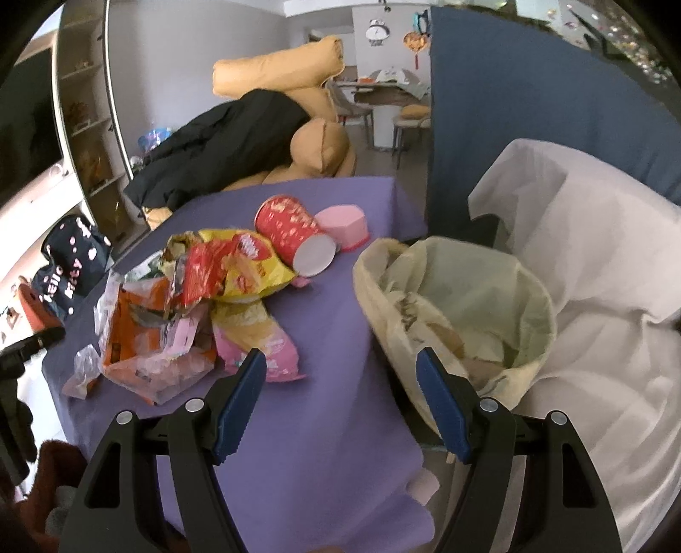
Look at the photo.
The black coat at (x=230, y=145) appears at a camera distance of 65.1 cm.
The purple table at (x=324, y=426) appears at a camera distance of 15.7 cm.
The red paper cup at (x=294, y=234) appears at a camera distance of 25.1 cm.
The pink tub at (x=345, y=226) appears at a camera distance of 28.6 cm.
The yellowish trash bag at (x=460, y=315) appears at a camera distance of 27.9 cm.
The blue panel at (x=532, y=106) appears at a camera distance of 31.5 cm.
